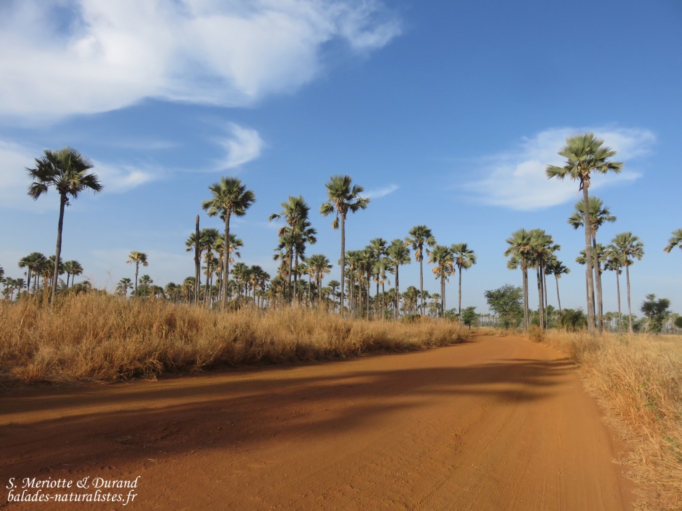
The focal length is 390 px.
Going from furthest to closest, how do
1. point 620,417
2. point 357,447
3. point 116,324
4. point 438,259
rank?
point 438,259
point 116,324
point 620,417
point 357,447

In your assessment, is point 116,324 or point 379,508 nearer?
point 379,508

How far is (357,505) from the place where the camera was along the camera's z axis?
3.32m

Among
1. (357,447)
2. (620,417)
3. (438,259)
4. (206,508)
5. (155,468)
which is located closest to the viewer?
(206,508)

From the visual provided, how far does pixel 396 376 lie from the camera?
971 cm

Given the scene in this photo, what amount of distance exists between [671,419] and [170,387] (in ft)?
25.0

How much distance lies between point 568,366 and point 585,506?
12.0 metres

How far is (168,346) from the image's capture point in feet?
27.8

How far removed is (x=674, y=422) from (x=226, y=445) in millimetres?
5556

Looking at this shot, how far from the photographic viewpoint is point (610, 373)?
8.12 m

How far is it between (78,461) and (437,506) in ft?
10.9

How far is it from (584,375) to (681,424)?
7326mm

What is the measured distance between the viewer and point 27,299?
898cm

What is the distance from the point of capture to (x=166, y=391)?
6.62m

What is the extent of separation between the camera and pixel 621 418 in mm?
6555

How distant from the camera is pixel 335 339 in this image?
14234 mm

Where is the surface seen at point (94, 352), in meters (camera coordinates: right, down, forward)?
(-4.58, 1.80, 7.30)

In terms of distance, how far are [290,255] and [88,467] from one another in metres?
31.4

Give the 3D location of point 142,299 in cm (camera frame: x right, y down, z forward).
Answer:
(-517, 114, 1025)

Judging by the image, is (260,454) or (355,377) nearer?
(260,454)

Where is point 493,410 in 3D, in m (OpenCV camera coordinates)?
(2.69, 2.74, 6.95)

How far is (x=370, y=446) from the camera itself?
4.76 meters

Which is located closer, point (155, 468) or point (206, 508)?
point (206, 508)
